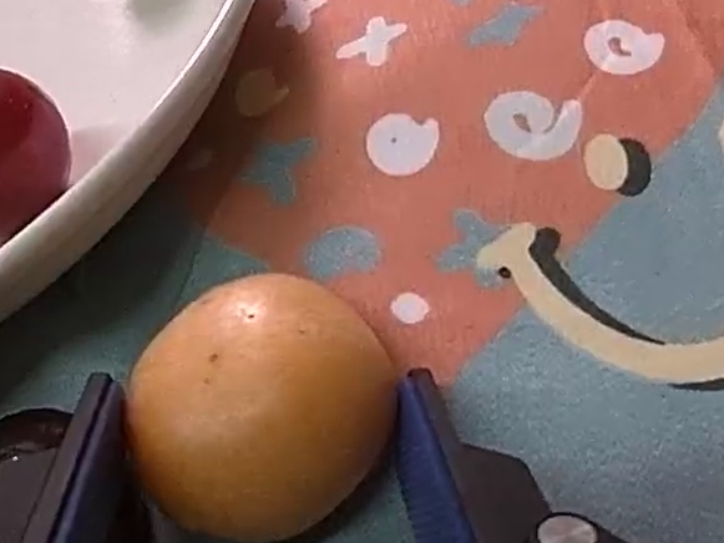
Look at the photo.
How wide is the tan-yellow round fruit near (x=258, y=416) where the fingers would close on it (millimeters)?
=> About 44mm
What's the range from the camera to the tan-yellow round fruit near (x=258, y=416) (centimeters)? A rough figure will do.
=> About 11cm
